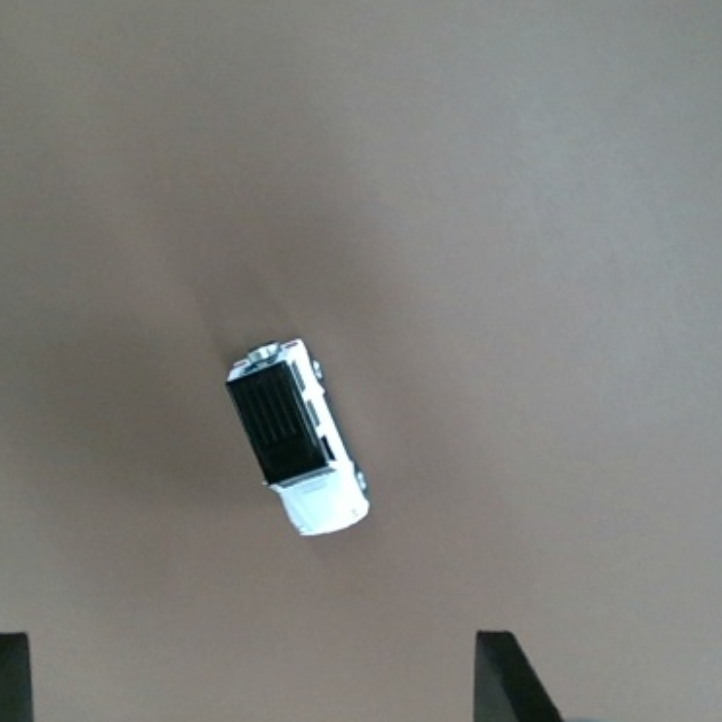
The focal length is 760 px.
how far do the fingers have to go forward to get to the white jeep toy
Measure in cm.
26.6 centimetres

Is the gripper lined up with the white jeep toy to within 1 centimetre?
no

